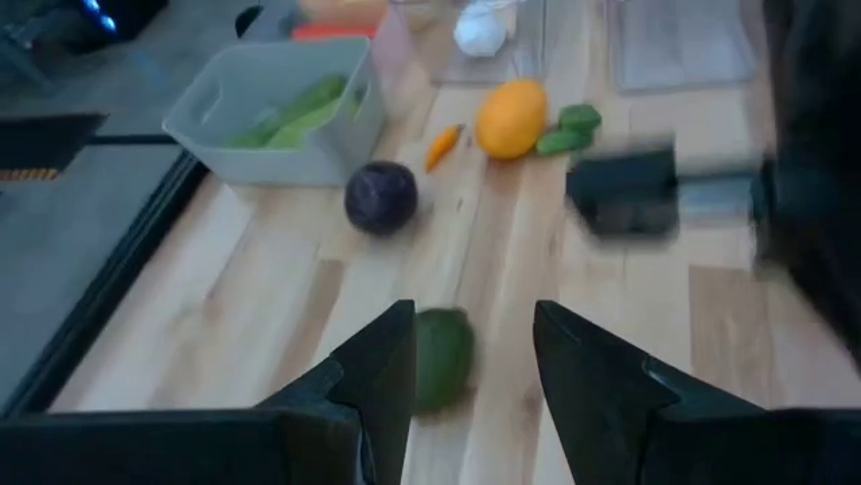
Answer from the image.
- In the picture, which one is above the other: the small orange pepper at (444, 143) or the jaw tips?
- The small orange pepper at (444, 143).
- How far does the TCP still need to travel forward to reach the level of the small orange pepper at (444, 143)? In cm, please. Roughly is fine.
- Approximately 34 centimetres.
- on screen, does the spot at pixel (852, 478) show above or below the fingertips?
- Below.
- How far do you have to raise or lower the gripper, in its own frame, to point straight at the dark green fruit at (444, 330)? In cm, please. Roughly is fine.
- 9 centimetres down.
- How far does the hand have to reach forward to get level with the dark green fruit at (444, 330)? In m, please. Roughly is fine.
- Approximately 0.15 metres.
